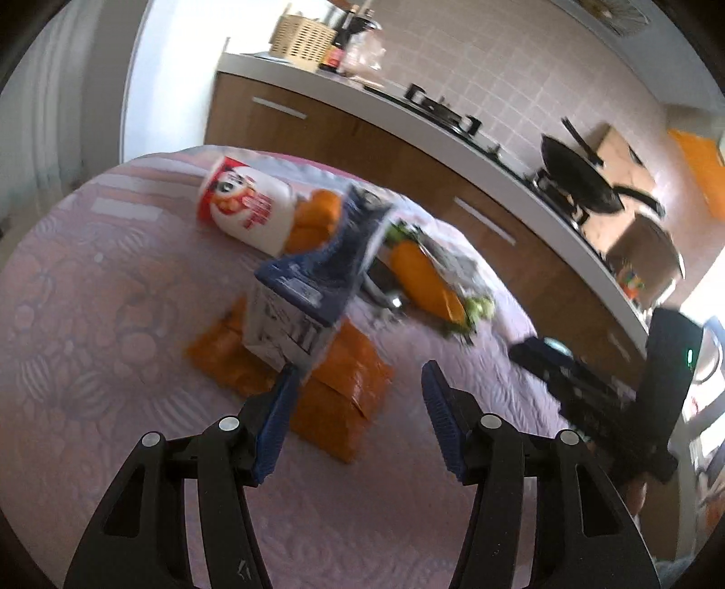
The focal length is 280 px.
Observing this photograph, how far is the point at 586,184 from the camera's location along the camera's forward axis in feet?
1.531

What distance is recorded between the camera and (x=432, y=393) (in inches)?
4.08

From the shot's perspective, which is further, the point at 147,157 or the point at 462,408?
the point at 147,157

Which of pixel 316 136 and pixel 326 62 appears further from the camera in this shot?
pixel 326 62

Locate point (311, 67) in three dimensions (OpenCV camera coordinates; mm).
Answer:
(-147, -669, 586)

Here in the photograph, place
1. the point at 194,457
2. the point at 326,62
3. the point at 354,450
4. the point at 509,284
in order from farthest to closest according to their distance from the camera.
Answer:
the point at 326,62, the point at 509,284, the point at 354,450, the point at 194,457

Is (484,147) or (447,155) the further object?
(484,147)

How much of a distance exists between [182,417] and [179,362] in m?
0.030

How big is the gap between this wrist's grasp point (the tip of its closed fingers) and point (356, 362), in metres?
0.028

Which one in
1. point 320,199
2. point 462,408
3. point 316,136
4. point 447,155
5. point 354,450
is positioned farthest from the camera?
point 316,136

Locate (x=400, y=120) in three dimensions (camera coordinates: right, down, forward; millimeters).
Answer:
(66, -308, 406)

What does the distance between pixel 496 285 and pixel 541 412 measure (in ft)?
0.581

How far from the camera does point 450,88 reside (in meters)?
0.745

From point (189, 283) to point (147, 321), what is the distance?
1.49 inches

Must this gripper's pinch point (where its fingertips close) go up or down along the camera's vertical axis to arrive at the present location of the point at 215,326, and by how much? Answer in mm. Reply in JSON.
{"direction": "up", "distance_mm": 20}

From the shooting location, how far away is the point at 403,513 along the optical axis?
0.401 feet

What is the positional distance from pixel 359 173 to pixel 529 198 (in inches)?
12.69

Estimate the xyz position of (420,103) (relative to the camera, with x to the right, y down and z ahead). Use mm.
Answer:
(158, -534, 612)

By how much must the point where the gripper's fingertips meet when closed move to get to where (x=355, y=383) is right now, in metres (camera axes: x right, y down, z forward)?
(-0.004, 0.012, 0.019)

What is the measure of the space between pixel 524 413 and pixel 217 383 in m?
0.255

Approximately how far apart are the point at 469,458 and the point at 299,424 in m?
0.093

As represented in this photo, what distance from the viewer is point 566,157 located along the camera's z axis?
0.477 m

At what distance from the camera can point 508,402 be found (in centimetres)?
21.9

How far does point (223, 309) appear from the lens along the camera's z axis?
15.3 cm

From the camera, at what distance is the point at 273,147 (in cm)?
52.1

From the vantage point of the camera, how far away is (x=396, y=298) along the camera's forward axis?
216 millimetres

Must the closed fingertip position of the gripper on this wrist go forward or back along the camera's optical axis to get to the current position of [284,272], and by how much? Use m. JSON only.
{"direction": "back", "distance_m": 0.022}
